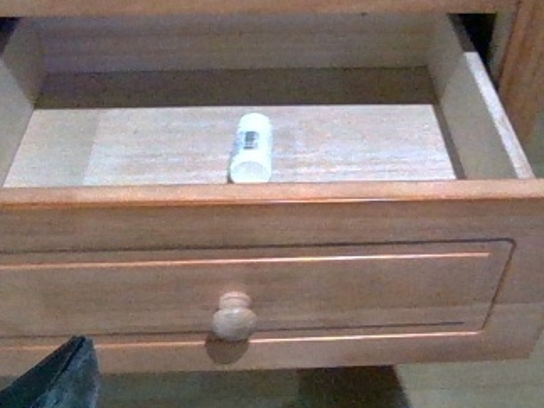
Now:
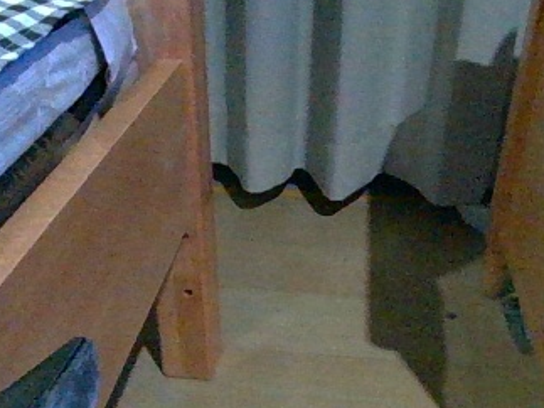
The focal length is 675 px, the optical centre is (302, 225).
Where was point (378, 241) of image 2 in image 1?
hidden
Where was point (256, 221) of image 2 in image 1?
hidden
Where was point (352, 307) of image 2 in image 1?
hidden
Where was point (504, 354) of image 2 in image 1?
hidden
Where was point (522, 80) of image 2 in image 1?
out of view
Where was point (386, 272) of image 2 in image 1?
hidden
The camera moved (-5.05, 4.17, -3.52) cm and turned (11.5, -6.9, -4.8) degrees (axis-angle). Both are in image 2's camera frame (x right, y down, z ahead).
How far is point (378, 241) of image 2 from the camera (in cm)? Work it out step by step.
Match in image 1: hidden, so can't triangulate
Depth by eye ≈ 106.5 cm
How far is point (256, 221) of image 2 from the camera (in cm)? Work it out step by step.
Match in image 1: hidden, so can't triangulate
Depth by eye ≈ 111.4 cm
